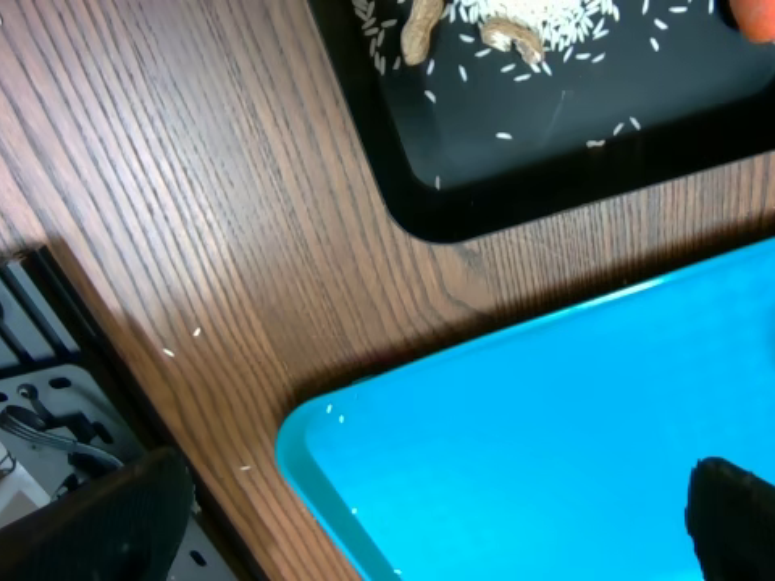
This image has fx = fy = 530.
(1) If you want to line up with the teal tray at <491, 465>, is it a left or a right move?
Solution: Right
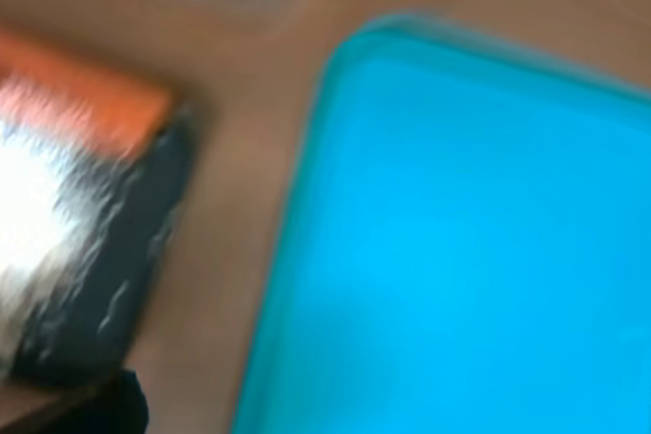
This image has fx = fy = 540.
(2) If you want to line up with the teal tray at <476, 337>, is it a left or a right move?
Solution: Right
